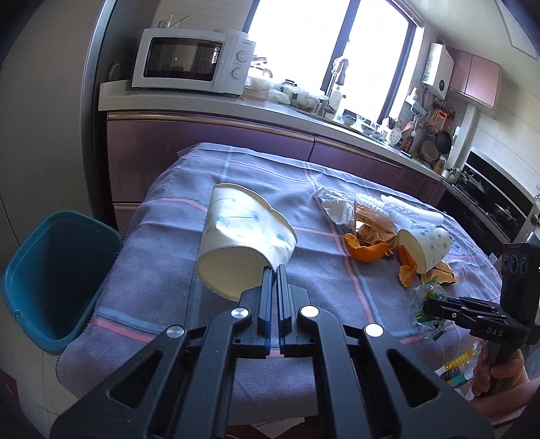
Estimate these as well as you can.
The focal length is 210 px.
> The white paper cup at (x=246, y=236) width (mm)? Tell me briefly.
62 millimeters wide.
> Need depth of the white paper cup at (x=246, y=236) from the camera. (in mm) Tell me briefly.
Maybe 130 millimeters.
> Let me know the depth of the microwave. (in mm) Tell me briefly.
527 millimeters, roughly.
